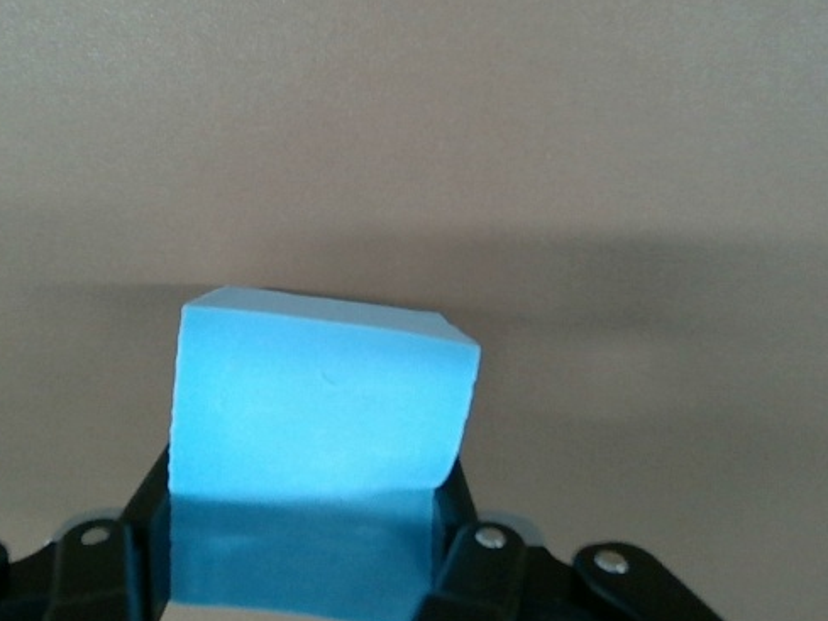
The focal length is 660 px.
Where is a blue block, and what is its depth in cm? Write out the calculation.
Pixel: (322, 410)
Endpoints: (172, 439), (447, 473)
Span in the image = sqrt((447 - 172)^2 + (473 - 439)^2) = 277 px
Actual span ≈ 5.8 cm
Depth = focal length * actual span / span in the image = 660 * 5.8 / 277 = 13.8 cm
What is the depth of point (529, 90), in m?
0.186
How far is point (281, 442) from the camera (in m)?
0.136
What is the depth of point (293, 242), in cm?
19.4
